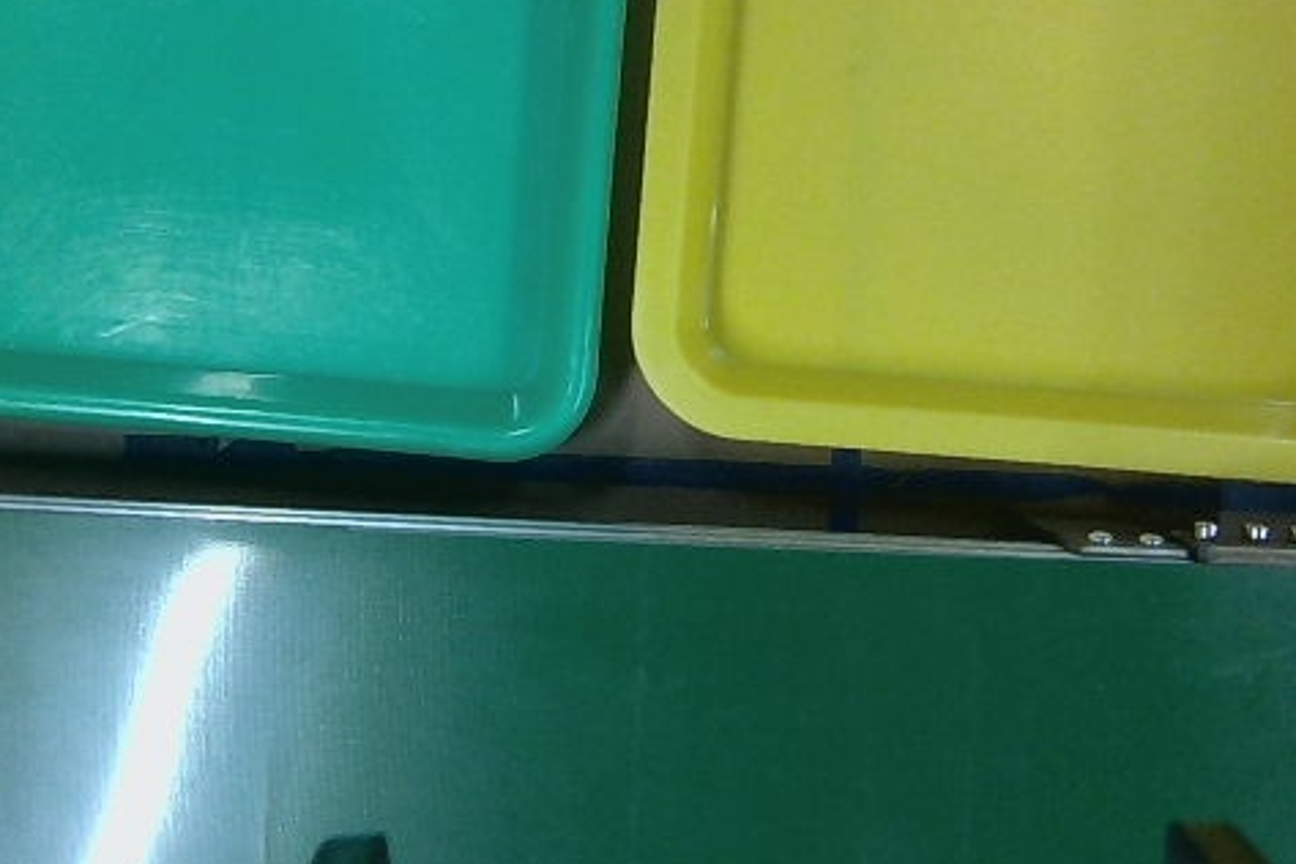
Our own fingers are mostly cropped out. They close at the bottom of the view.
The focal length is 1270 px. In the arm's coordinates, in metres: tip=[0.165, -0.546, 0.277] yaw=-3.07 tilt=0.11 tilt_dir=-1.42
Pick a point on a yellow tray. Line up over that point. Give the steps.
Yellow tray: pixel (1073, 64)
Spot straight below the gripper: (726, 598)
Gap right in the image: about 0.121 m
Gap up in the image: about 0.167 m
Image right, in the arm's axes = (cos(yaw), sin(yaw)) = (cos(-3.07), sin(-3.07)) = (-0.997, -0.072)
Image up, in the arm's axes = (-sin(yaw), cos(yaw)) = (0.072, -0.997)
Move = gap right * image right + gap up * image up = 0.121 * (-0.997, -0.072) + 0.167 * (0.072, -0.997) = (-0.109, -0.175) m
Goal = tip + move = (0.165, -0.546) + (-0.109, -0.175) = (0.056, -0.721) m
Length of the move = sqrt((-0.109)^2 + (-0.175)^2) = 0.206 m
Lined up to begin with (within 0.02 m)? 0.206 >= 0.02, so no
